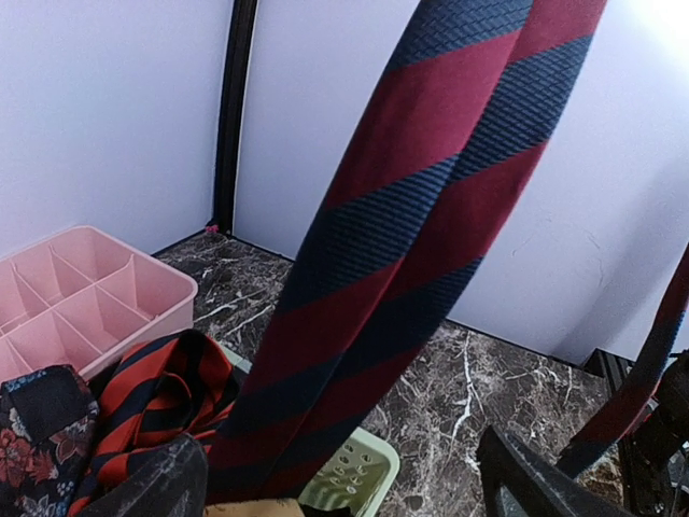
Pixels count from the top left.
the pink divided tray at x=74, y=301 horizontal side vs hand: Left
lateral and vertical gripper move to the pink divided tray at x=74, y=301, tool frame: Left by 0.271 m, then down by 0.078 m
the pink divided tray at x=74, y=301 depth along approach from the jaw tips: 0.205 m
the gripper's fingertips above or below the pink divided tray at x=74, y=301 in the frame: Below
